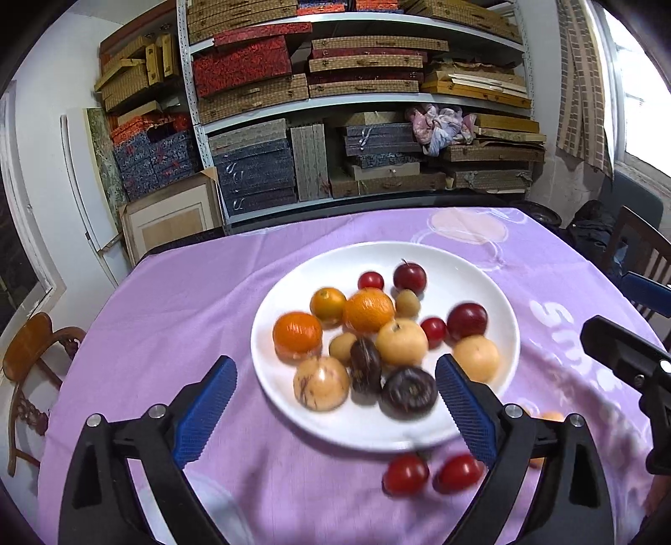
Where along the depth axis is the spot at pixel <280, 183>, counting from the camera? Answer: about 122.3 centimeters
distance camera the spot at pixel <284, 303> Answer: about 28.1 centimeters
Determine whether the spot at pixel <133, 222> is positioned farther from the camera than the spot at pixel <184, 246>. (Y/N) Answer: Y
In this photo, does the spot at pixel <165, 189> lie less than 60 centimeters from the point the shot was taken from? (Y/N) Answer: N
